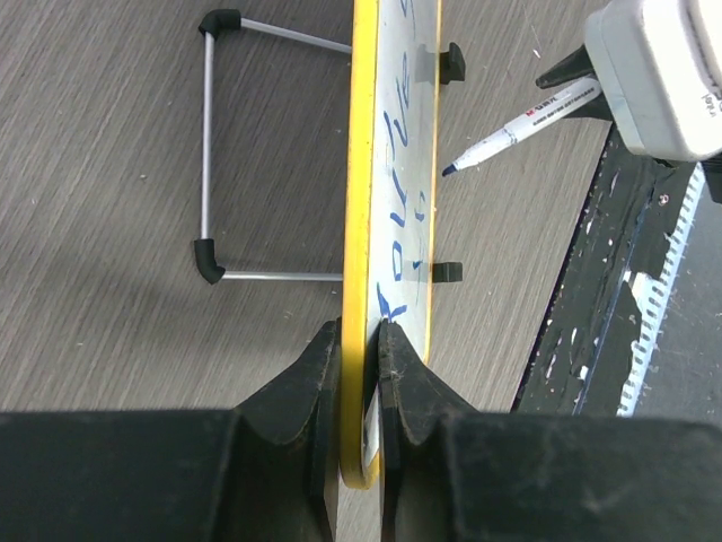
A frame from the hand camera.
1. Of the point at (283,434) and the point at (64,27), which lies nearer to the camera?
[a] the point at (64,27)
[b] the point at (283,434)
[b] the point at (283,434)
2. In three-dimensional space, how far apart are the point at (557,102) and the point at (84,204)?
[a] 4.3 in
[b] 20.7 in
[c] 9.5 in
[c] 9.5 in
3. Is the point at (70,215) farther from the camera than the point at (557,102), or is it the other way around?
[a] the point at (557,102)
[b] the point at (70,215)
[b] the point at (70,215)
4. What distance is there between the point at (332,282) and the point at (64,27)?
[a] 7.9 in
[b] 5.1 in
[a] 7.9 in
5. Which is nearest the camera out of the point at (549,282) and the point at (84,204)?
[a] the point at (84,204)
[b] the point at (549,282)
[a] the point at (84,204)
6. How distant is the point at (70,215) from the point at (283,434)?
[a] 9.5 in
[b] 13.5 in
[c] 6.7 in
[a] 9.5 in
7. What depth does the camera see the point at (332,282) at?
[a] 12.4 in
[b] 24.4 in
[a] 12.4 in
